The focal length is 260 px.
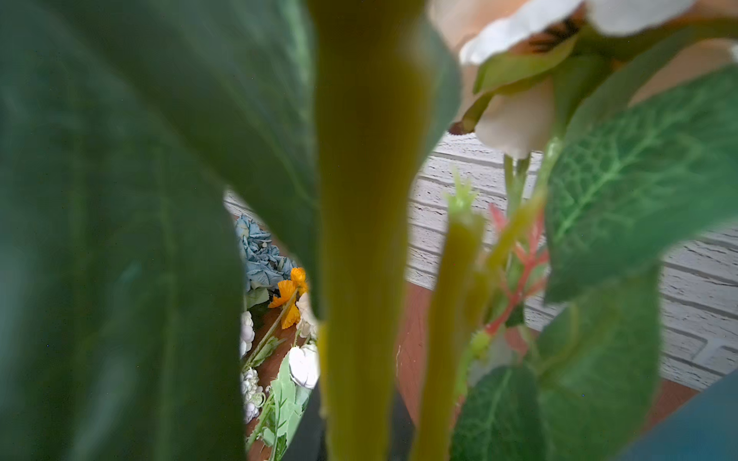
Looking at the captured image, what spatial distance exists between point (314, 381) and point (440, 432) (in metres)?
0.230

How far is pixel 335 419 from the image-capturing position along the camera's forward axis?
0.069 meters

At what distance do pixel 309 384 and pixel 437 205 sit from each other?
0.369m

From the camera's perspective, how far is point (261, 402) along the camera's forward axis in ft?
1.028

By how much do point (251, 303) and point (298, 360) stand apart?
168 mm

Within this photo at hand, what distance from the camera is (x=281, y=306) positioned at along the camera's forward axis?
420mm

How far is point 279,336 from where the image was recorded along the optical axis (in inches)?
16.10

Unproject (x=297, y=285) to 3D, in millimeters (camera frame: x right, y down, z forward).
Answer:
(-94, 96, 436)

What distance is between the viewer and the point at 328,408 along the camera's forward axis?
2.77 inches

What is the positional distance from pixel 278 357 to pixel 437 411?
0.372 m

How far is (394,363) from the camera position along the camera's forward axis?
7.2cm

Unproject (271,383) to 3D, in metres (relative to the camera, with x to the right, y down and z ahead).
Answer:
(-0.087, 0.158, 0.275)

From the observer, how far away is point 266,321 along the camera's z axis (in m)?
0.413

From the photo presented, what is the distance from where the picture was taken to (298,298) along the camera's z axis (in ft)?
1.404

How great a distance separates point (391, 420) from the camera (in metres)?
0.065

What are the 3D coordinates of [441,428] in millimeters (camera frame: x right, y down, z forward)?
(21, 46, 62)
